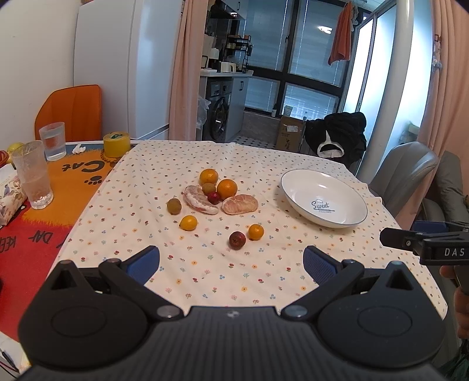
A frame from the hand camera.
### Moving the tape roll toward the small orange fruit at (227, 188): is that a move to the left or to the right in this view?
Right

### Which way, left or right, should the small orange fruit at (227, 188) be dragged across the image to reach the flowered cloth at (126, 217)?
Left

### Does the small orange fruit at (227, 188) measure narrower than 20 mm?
No

